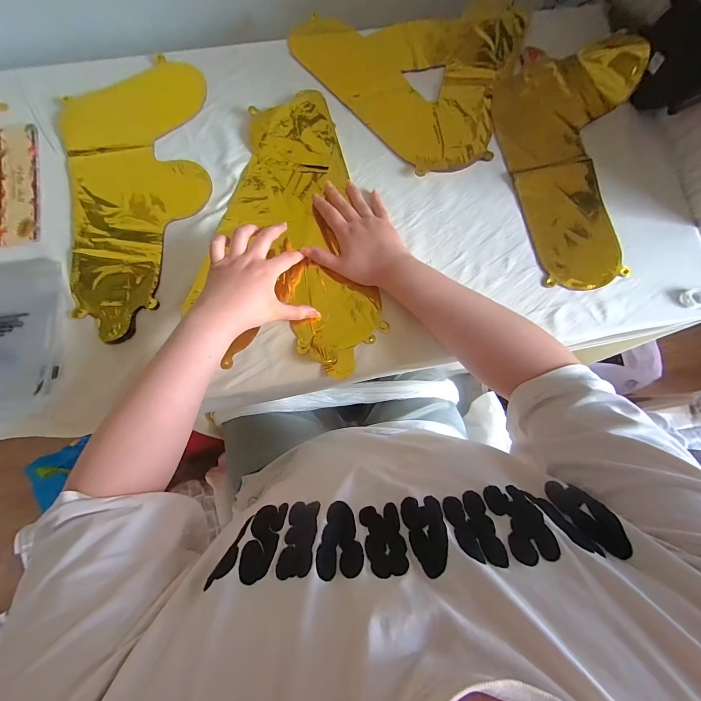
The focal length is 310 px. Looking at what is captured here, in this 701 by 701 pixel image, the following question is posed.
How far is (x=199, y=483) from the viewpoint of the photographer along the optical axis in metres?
0.693

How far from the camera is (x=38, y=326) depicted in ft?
1.322

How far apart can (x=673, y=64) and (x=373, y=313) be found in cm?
54.7

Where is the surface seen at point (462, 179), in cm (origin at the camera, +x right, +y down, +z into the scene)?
(16.9, -25.6, 45.8)

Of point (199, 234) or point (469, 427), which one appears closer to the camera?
point (199, 234)

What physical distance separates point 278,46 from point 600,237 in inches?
22.99

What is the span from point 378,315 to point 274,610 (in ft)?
1.057

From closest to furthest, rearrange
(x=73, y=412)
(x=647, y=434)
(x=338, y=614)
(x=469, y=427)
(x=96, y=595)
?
1. (x=338, y=614)
2. (x=96, y=595)
3. (x=647, y=434)
4. (x=73, y=412)
5. (x=469, y=427)

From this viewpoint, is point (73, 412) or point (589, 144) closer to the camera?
point (73, 412)

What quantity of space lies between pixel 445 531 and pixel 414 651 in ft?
0.244

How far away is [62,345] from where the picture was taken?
15.74 inches

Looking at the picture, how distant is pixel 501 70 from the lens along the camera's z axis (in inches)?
19.48

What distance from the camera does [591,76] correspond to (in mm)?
493

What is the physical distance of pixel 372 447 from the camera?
0.393 metres

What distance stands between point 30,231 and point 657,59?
93.0cm

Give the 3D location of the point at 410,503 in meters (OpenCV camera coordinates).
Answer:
(0.050, 0.128, 0.257)

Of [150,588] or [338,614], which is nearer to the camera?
[338,614]

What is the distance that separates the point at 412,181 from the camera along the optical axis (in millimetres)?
456

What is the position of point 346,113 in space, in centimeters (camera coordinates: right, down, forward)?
(-0.6, -36.9, 47.5)

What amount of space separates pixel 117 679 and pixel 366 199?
0.508 m

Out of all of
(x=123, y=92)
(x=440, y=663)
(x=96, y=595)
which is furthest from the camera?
(x=123, y=92)

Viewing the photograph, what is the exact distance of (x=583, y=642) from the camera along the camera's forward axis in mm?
161

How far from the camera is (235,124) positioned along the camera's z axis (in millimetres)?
476
